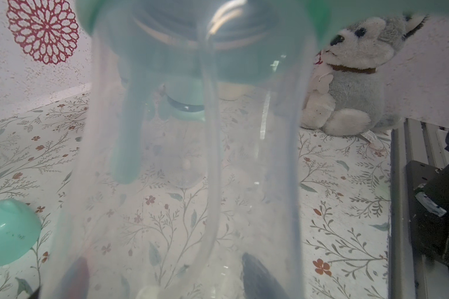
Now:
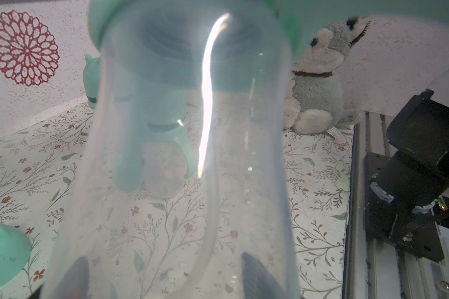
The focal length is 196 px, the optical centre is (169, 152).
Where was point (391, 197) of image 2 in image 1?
[443, 211]
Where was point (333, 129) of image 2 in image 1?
[369, 132]
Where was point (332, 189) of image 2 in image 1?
[370, 196]
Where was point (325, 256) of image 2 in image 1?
[366, 269]
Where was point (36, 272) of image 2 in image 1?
[45, 254]
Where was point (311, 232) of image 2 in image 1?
[348, 240]
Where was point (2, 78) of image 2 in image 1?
[20, 53]
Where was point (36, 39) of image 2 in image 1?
[57, 15]
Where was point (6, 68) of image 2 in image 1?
[25, 43]
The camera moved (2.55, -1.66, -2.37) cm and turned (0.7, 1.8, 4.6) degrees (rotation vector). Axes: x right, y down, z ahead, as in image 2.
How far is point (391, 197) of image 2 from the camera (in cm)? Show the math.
Same point in image 1: (443, 211)
Lens distortion: small
Corrected for the turn = (443, 211) rotated by (-0.7, -1.8, -4.6) degrees = (430, 190)
Parallax in x = 430 - 391 = 39 px
Pixels from centre = 430 - 169 = 261 px
Depth = (focal length * move right - pixels from centre * move ahead) / parallax = (196 * 2.55 - 261 * (-2.37)) / 39 = (499.8 - (-618.57)) / 39 = 1118.37 / 39 = 28.7 cm
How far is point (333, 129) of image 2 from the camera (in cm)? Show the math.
Same point in image 1: (369, 132)
Lens distortion: small
Corrected for the turn = (369, 132) rotated by (-0.7, -1.8, -4.6) degrees = (354, 120)
Parallax in x = 354 - 333 = 21 px
Pixels from centre = 354 - 169 = 185 px
Depth = (focal length * move right - pixels from centre * move ahead) / parallax = (196 * 2.55 - 185 * (-2.37)) / 21 = (499.8 - (-438.45)) / 21 = 938.25 / 21 = 44.7 cm
